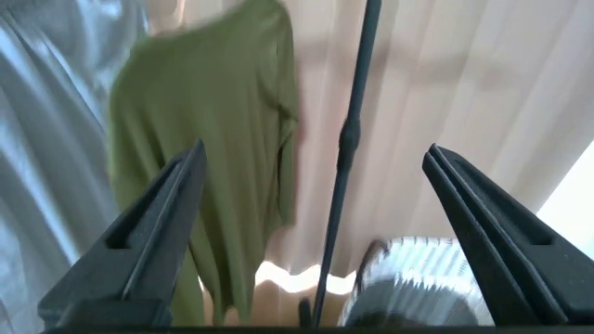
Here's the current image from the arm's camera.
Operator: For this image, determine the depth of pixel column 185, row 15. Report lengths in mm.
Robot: 624
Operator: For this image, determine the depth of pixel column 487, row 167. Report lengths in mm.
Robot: 849
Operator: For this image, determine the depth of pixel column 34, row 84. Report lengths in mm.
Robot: 402
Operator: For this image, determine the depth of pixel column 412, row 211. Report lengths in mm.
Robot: 934
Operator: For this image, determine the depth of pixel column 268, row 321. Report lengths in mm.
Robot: 997
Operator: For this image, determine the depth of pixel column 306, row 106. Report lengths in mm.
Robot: 783
